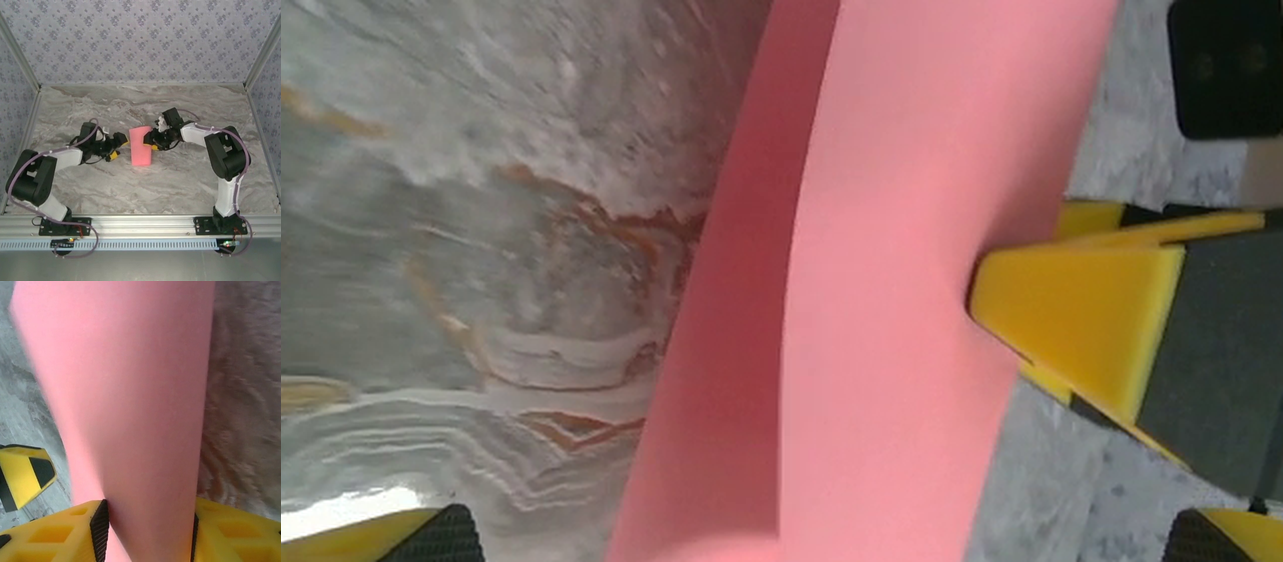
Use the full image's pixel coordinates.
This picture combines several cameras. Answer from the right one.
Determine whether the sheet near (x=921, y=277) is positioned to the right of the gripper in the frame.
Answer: yes
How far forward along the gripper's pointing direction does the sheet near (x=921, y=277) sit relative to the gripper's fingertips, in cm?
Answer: 8.0
